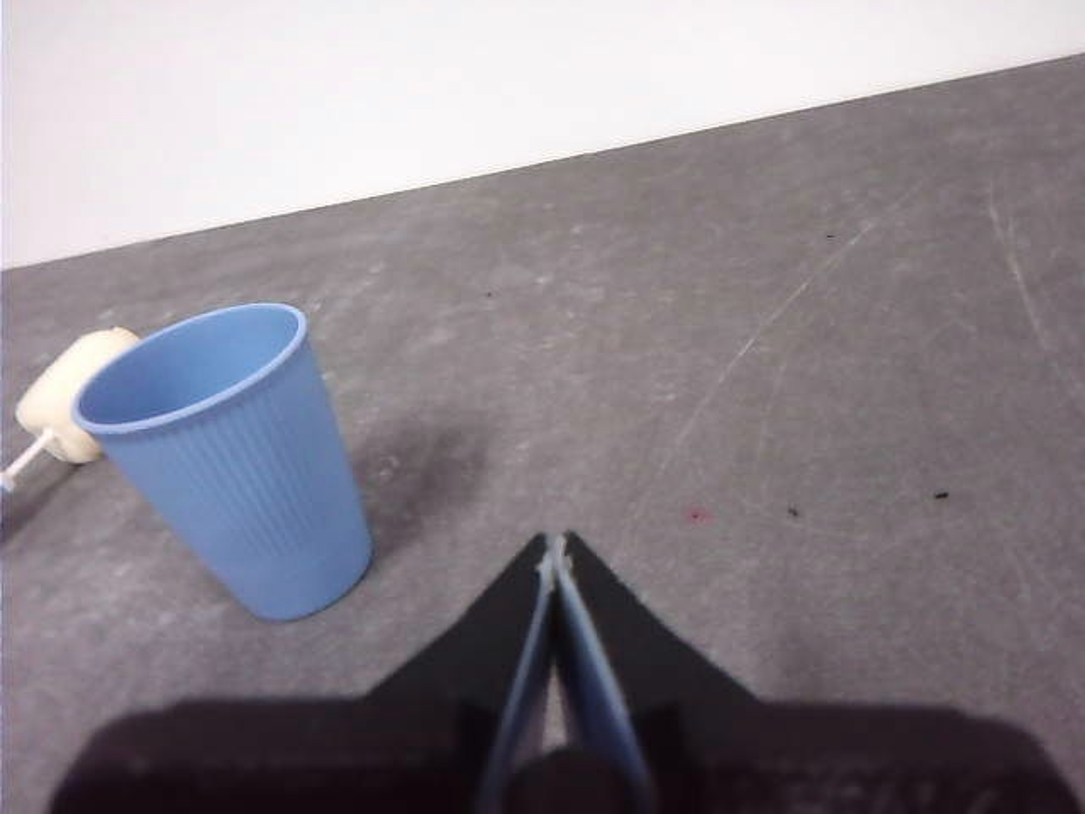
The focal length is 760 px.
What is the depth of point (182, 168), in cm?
77.4
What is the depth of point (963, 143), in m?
0.529
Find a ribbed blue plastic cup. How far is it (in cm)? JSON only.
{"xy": [212, 414], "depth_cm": 24.2}
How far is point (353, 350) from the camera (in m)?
0.491
